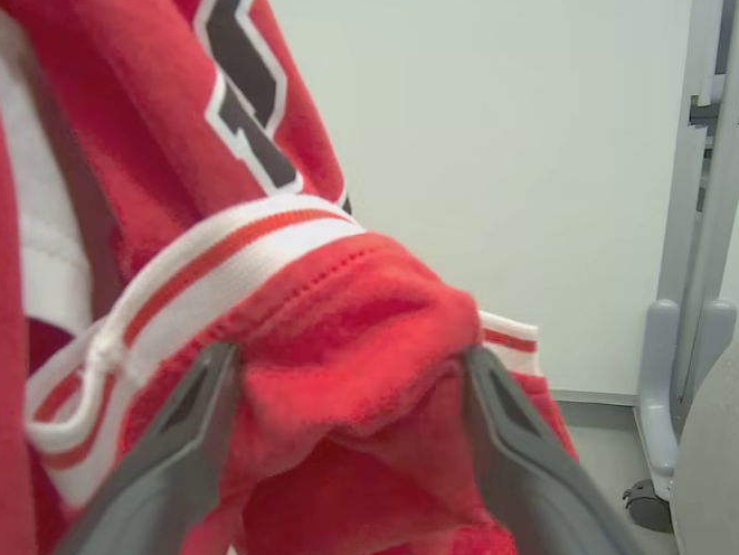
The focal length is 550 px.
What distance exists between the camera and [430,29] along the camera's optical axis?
2.400 ft

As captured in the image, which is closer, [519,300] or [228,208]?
[228,208]

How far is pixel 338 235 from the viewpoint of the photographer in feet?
0.356

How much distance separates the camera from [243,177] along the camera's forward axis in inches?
4.32

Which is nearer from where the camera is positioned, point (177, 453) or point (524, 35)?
point (177, 453)

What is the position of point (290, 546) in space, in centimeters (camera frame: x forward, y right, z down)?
(12.4, -1.9, 6.4)

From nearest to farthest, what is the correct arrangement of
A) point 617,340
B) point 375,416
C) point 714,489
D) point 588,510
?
point 588,510 → point 375,416 → point 714,489 → point 617,340

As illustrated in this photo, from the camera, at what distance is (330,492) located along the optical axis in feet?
0.401

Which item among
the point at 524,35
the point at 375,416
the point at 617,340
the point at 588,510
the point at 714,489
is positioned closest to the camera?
the point at 588,510

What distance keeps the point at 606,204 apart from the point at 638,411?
11.98 inches

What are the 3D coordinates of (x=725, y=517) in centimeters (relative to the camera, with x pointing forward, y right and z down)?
(42.4, 27.3, 18.5)

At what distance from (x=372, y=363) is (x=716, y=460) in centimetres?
48.7

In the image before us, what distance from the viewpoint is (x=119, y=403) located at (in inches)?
4.05

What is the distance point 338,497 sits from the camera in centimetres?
12.2

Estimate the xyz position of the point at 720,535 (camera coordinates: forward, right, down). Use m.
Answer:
(0.428, 0.273, 0.201)

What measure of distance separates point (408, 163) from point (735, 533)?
571 millimetres

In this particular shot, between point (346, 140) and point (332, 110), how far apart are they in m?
0.046

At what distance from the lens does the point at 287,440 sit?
9.7 centimetres

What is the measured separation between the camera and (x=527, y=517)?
0.076m

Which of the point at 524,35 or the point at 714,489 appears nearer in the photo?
the point at 714,489

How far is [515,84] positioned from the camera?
73.0 cm

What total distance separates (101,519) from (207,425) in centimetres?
2.2

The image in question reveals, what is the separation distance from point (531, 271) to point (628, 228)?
135mm
